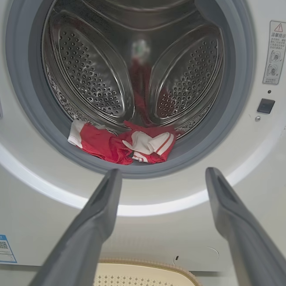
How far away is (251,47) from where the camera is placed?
0.892ft

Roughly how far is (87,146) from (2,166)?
0.143m

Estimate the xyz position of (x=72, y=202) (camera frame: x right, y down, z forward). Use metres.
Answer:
(-0.129, 0.110, 0.395)

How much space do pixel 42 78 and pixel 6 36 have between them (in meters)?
0.067

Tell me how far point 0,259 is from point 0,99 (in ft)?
1.230

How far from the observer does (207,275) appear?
0.590 meters

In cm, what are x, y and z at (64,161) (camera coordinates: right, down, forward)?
(-13.3, 3.3, 37.1)

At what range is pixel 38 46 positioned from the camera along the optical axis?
0.318m

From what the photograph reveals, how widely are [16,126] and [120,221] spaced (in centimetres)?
27.0

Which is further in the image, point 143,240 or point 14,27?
point 143,240

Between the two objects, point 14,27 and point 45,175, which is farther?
point 45,175

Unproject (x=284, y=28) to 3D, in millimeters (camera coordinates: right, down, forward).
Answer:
(181, -147, 259)

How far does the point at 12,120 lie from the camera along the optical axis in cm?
33.6

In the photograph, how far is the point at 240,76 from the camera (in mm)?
290

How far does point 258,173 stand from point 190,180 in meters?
0.123

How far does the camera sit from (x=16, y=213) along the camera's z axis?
402 millimetres

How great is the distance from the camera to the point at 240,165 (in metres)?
0.358

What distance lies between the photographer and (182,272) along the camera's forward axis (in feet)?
1.335

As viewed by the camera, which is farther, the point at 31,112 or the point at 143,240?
the point at 143,240

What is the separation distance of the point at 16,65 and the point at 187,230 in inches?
17.32

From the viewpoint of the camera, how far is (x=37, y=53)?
322mm
